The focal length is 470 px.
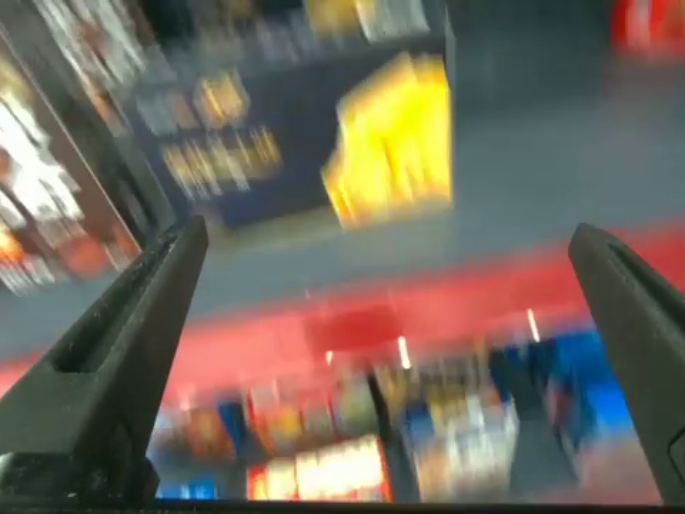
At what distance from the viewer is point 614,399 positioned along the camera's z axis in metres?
0.457

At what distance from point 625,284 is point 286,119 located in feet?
0.598

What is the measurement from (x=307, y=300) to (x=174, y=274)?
14.5 cm

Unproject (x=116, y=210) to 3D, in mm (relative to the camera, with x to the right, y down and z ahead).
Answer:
(-128, -26, 265)

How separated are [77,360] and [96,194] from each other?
201 mm

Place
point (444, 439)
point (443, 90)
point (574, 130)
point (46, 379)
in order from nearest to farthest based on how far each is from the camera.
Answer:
point (46, 379), point (443, 90), point (574, 130), point (444, 439)

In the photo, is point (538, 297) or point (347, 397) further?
point (347, 397)

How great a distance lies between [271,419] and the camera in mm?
578

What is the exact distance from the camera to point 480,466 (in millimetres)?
497

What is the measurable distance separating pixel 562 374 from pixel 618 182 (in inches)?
12.45

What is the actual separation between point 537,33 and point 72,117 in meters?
0.399

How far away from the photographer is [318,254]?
269 millimetres

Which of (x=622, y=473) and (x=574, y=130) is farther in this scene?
(x=622, y=473)

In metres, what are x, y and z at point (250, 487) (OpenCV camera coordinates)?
(-0.102, 0.256, 0.513)

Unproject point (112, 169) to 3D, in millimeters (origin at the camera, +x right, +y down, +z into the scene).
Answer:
(-134, -51, 273)

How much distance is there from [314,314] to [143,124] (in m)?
0.129

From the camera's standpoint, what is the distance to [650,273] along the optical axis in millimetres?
98

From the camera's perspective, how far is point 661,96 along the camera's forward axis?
0.327 m

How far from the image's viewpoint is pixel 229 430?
596 millimetres

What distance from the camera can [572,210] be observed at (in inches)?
10.32

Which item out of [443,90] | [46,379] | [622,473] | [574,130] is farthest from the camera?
[622,473]

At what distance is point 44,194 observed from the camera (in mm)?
250

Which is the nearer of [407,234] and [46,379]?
[46,379]
